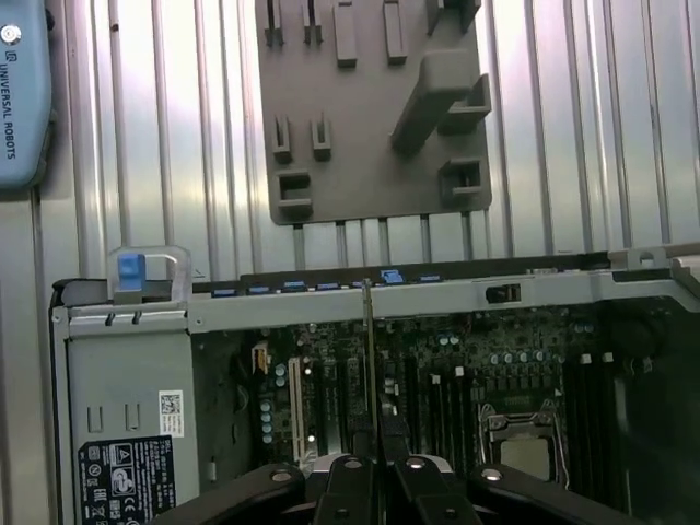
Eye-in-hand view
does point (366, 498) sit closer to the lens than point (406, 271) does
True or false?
True

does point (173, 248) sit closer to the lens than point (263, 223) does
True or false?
True

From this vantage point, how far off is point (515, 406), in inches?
Around 15.3 in

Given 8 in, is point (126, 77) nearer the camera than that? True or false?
False

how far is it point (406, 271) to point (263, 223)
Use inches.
Around 5.5 in

